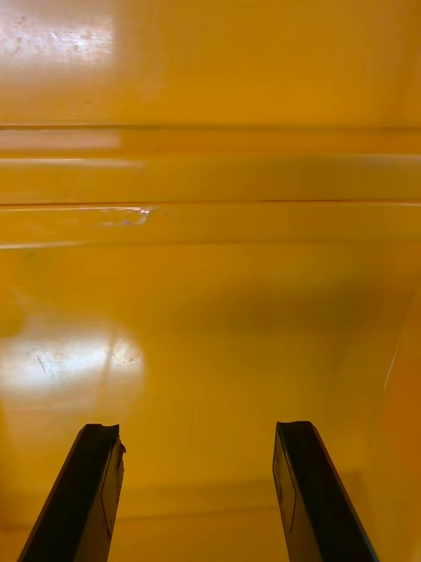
In this image, the depth of the surface at (24, 238) is roughly 0.110 m.
The distance between the lens and the surface at (258, 219) is 0.114 m.
From the lens, the surface at (160, 518) is about 0.282 m away.
The range from the camera to the surface at (50, 308) is 0.194 m.
The camera is separated from the surface at (360, 509) by 0.277 m.
Between the surface at (258, 219) and the surface at (160, 518), the distance is 0.283 m.
The segment joining the surface at (24, 238) and the surface at (71, 21) has a length of 0.097 m.
Measured in 3D, the distance from the surface at (49, 22) to the surface at (50, 308) is 0.136 m.
